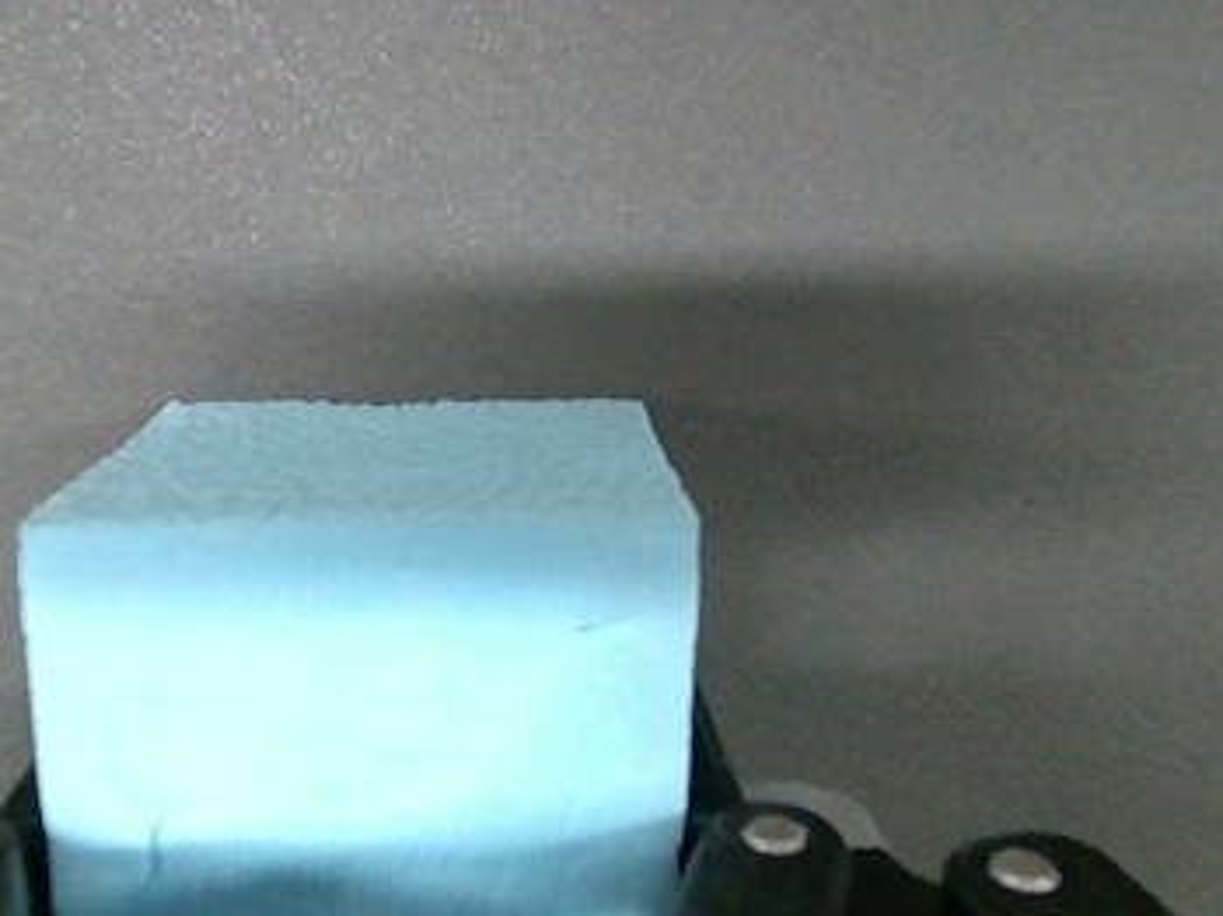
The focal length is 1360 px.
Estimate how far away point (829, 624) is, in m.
0.167
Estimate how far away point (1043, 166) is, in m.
0.164
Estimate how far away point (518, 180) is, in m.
0.165
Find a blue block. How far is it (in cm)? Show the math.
Pixel: (361, 652)
Edge pixels: (36, 744), (686, 744)
Apparent size = 686 - 36 = 650 px
Real size ≈ 5.4 cm
Depth = focal length * real size / apparent size = 1360 * 5.4 / 650 = 11.3 cm
